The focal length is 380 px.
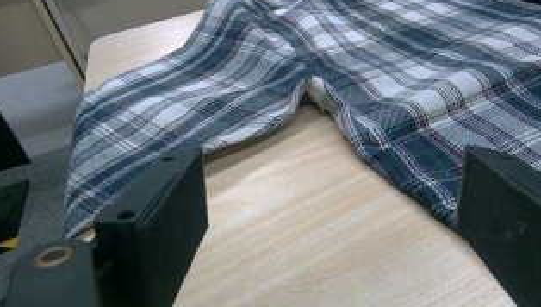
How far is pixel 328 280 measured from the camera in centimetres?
14.4

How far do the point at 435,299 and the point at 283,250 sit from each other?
2.42 inches

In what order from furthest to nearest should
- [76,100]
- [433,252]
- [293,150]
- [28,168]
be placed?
1. [76,100]
2. [28,168]
3. [293,150]
4. [433,252]

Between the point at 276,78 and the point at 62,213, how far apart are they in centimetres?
124.9

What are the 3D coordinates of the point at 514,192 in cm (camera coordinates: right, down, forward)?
(5.1, 0.8, 7.4)

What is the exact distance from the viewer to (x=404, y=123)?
200mm

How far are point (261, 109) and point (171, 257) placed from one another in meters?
0.171

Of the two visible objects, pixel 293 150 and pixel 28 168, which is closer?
pixel 293 150

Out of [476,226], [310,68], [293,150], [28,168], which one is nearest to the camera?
[476,226]

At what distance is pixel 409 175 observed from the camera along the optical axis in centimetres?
17.2

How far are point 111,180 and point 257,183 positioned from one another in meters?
0.084

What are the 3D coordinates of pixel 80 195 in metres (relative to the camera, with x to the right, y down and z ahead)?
(-0.102, 0.022, 0.210)

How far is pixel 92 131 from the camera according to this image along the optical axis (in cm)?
26.1

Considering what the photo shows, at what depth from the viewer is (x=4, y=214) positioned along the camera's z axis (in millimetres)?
1298

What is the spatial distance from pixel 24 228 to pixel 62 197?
144 mm

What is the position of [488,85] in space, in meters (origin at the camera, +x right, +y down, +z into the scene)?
(0.130, -0.041, 0.211)

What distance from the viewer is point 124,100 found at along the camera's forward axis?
0.288 metres

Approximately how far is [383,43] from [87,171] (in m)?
0.230

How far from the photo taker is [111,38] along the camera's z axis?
443 millimetres

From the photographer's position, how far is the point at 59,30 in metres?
1.441

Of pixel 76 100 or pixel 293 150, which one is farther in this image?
pixel 76 100

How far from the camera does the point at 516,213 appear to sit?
0.074m

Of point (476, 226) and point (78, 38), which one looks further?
point (78, 38)
